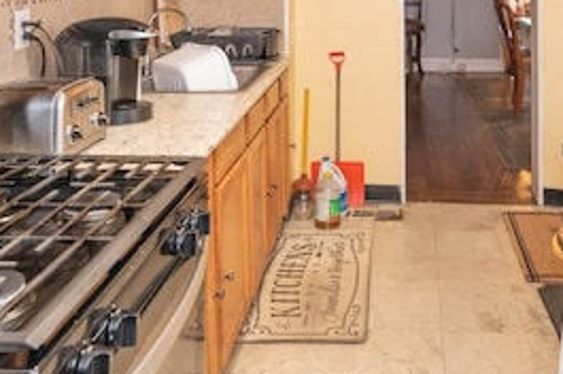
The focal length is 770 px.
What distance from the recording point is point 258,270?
3.09m

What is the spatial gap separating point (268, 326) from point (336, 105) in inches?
71.6

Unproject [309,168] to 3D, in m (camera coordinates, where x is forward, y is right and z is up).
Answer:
(4.54, 0.17, 0.11)

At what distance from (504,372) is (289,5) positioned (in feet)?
8.02

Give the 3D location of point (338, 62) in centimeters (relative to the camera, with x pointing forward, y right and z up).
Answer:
(437, 33, 71)

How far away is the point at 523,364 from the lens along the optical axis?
2.63 m

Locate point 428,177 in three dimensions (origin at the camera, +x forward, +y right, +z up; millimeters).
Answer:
(5136, 991, 67)

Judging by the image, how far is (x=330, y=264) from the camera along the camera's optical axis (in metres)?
3.58

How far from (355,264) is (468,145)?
279cm

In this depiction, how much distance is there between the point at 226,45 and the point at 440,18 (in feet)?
22.6

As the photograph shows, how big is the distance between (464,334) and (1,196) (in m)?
1.86

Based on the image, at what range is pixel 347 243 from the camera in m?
3.85

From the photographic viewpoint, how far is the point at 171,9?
404 cm

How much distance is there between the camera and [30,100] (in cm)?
199

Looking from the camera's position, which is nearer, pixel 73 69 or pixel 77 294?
pixel 77 294

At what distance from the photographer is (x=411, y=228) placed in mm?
4104

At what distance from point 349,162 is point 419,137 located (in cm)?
202

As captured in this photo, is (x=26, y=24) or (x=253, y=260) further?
(x=253, y=260)

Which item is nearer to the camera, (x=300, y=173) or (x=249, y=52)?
(x=249, y=52)

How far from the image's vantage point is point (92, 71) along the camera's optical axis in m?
2.49

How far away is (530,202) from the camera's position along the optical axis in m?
4.46

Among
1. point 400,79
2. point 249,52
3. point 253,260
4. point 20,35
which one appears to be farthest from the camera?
point 400,79

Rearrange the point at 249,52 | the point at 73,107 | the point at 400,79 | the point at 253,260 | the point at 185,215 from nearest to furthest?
1. the point at 185,215
2. the point at 73,107
3. the point at 253,260
4. the point at 249,52
5. the point at 400,79
